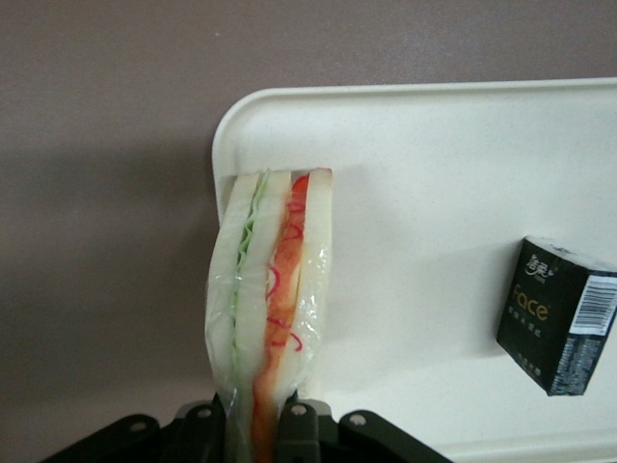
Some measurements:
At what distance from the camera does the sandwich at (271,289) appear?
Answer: 13.0 cm
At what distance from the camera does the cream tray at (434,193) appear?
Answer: 21.0 cm
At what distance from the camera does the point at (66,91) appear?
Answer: 18.4 cm
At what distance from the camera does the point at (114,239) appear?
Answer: 20.7 cm
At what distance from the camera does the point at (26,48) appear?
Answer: 17.8 cm
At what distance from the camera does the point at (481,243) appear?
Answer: 22.0 cm
